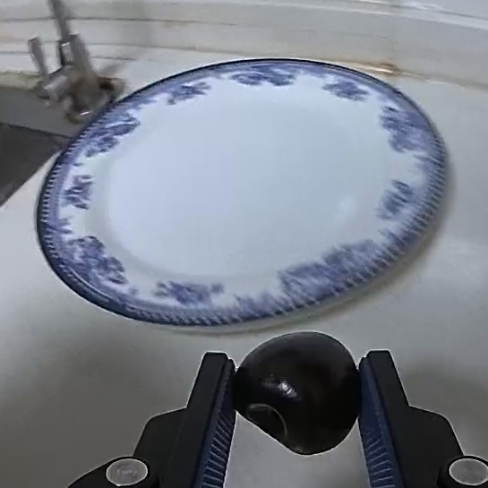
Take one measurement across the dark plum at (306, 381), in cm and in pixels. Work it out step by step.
Physical span ≈ 2.6 cm
Opposite edges: (268, 434), (337, 340)
Span in the image = √((337 - 268)² + (434 - 340)²) = 117 px
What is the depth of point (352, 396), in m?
0.112
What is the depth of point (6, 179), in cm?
35.6
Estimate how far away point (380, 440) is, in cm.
8.9
